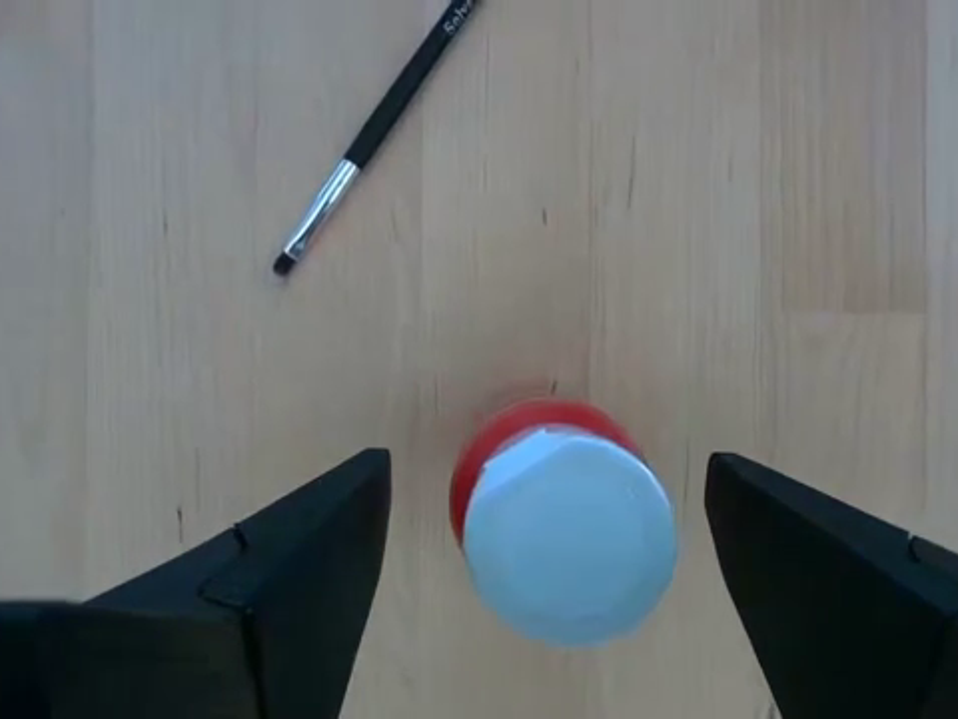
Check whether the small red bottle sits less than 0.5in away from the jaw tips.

No

